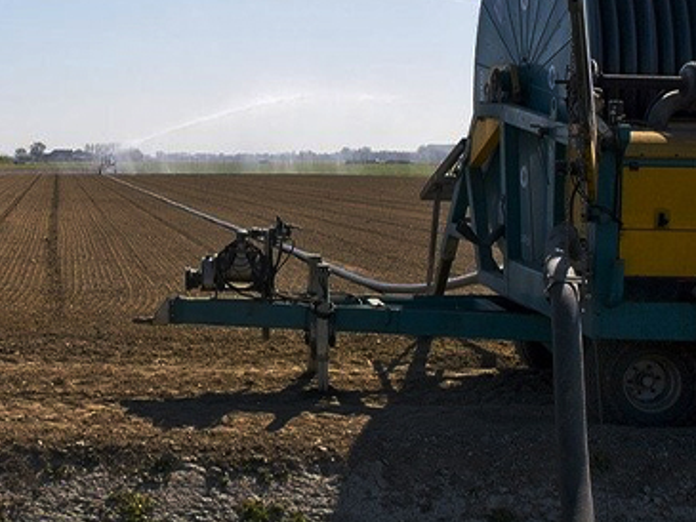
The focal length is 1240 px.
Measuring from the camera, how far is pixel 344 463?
24.3 feet

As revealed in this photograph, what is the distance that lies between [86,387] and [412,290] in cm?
309

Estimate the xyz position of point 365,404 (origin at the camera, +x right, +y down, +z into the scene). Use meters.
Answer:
(0.10, 1.00, 8.94)

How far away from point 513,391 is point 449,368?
1.06 meters

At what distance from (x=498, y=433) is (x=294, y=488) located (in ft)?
5.18

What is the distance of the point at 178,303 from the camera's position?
29.6 feet

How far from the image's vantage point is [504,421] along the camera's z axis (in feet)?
28.1

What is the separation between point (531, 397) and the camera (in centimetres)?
956

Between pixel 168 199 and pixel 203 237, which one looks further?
pixel 168 199

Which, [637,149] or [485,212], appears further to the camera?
[485,212]

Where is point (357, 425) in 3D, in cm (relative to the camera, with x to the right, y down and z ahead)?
(4, 104, 811)

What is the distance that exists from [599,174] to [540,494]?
1.99 metres

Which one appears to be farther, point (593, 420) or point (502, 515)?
point (593, 420)

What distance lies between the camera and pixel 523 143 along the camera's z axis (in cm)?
933

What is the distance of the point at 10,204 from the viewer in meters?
38.4

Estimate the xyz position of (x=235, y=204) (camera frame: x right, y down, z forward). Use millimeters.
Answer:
(-3946, -1956, 43526)

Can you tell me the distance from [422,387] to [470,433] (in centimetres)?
174

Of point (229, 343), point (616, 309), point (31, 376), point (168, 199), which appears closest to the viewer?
point (616, 309)

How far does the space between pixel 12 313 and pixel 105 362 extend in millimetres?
3245

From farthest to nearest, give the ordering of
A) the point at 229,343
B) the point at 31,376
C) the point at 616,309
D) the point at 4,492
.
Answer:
the point at 229,343
the point at 31,376
the point at 616,309
the point at 4,492

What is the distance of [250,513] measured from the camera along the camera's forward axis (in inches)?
272

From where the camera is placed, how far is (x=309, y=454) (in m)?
7.47

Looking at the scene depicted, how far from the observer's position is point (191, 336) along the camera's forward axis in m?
12.0
